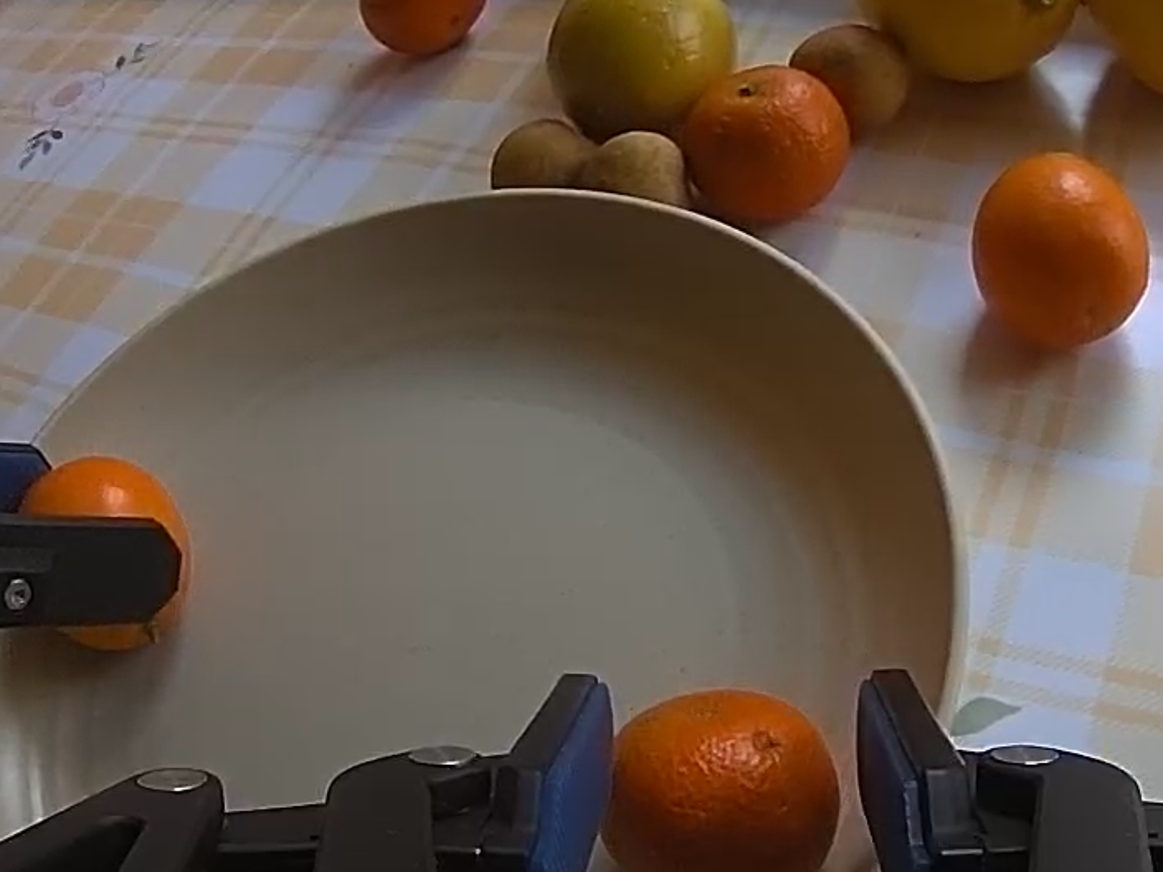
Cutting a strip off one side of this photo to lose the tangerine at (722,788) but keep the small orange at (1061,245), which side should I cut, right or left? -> left
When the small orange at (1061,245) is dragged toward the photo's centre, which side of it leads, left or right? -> left
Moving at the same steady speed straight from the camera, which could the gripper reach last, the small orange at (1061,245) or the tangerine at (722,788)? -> the small orange
